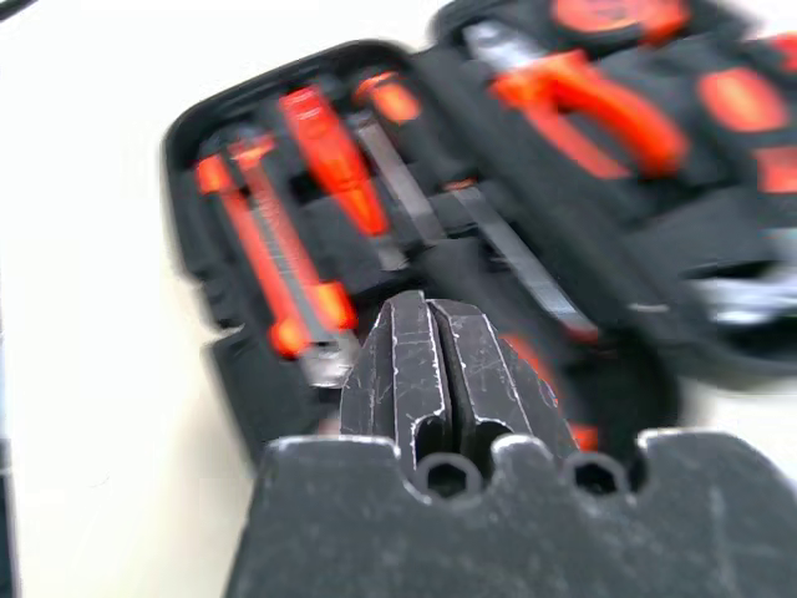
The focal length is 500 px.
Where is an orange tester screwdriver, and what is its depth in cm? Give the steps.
Pixel: (339, 168)
Edges: (326, 190), (366, 169)
Apparent span = √((366 − 326)² + (190 − 169)²) = 45 px
Physical span ≈ 2.1 cm
Depth = focal length × physical span ÷ apparent span = 500 × 2.1 ÷ 45 = 23.3 cm
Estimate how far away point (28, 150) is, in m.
0.299
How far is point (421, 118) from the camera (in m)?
0.241
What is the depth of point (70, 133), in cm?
30.4
